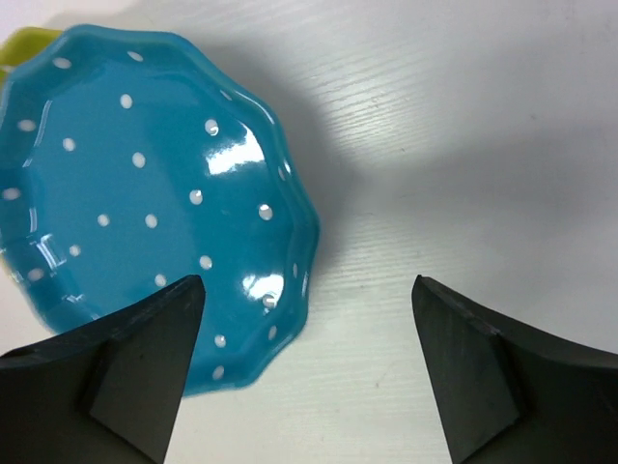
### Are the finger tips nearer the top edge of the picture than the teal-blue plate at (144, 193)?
No.

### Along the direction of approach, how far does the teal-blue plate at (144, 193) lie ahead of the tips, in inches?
Roughly 2.6 inches.

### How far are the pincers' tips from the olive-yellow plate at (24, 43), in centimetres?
Roughly 19.6 centimetres.

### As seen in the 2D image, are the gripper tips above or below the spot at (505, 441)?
Above.

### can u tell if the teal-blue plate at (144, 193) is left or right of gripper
Left.

